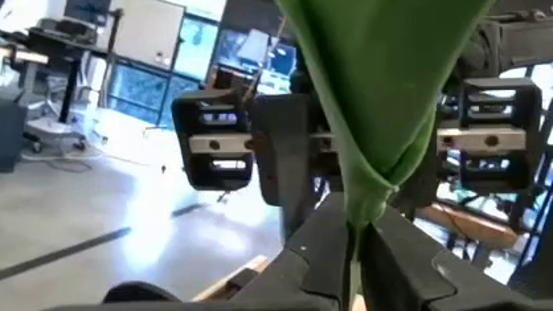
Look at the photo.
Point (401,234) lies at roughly 8.0 cm from the camera.
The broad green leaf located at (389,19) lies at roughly 6.4 cm from the camera.
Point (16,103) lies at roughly 301.6 cm from the camera.
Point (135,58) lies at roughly 493.4 cm from the camera.
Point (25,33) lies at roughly 343.9 cm from the camera.
